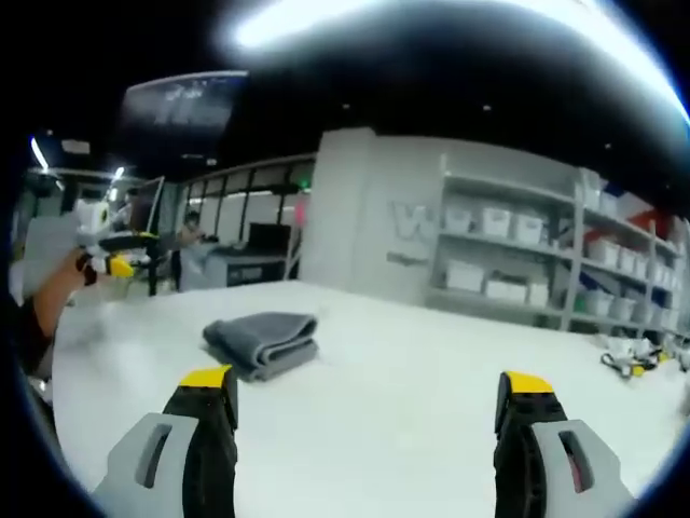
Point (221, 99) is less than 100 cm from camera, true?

yes

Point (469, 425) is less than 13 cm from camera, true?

no

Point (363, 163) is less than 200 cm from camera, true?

no

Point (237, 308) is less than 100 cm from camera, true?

yes

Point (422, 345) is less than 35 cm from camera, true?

no

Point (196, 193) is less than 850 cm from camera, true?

yes

